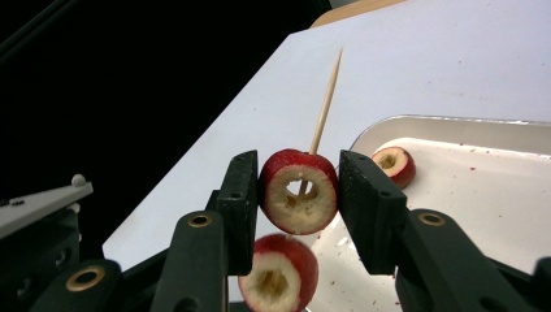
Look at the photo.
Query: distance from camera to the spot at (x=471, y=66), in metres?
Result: About 0.226 metres from the camera.
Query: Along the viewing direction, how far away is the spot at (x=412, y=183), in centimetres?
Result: 18.7 centimetres or so.
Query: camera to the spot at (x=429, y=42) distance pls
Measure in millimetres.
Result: About 279 millimetres from the camera.
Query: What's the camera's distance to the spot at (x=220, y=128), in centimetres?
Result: Its depth is about 47.2 centimetres.
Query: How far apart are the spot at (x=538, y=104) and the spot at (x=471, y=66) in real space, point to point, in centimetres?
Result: Best guess: 6.6 centimetres.
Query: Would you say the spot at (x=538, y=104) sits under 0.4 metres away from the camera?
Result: Yes
